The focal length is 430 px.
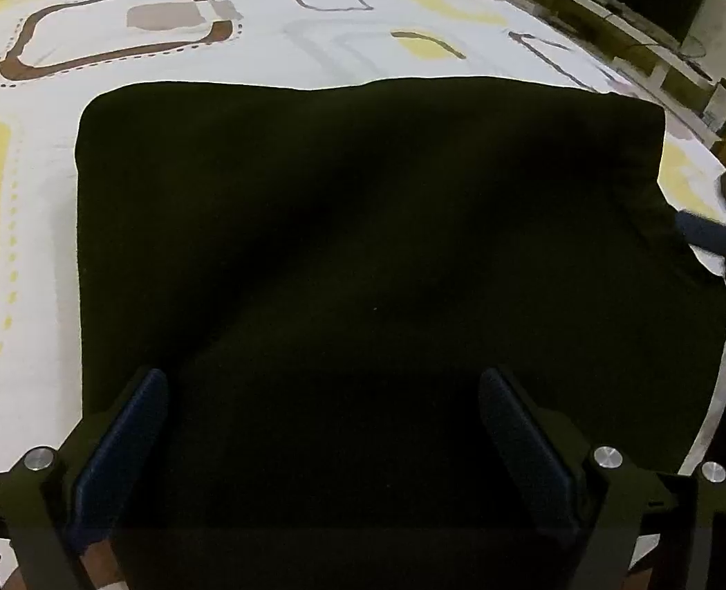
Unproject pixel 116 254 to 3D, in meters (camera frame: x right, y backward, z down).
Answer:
(-0.089, -0.134, -0.013)

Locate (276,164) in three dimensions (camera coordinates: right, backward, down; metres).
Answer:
(-0.033, -0.156, -0.050)

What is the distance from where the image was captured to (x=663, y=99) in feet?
3.984

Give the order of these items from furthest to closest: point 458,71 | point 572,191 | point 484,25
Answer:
point 484,25 → point 458,71 → point 572,191

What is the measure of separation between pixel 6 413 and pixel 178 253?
0.093 metres

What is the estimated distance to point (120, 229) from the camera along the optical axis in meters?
0.137

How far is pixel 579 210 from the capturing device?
0.589ft

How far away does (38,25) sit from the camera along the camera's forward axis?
0.978 ft

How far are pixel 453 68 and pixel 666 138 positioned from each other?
414mm

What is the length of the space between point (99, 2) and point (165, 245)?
0.483m

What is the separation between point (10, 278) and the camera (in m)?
0.141

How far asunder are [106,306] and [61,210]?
89 mm

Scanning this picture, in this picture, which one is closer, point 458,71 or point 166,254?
point 166,254

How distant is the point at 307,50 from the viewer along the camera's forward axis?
0.343 metres

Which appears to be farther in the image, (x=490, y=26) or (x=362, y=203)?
(x=490, y=26)

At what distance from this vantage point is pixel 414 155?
6.47 inches

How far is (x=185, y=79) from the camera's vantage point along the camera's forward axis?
10.54 inches
